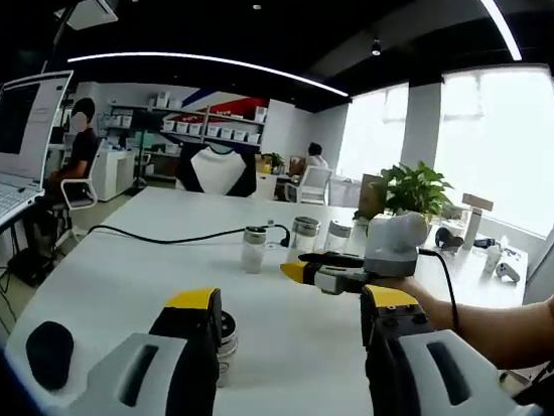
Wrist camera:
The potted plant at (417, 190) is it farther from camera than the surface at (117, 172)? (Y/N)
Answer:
N
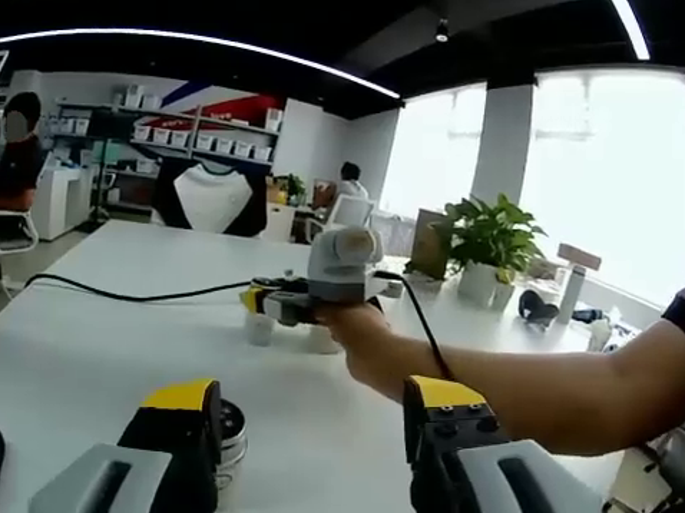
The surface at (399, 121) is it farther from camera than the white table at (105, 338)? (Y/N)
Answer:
Y
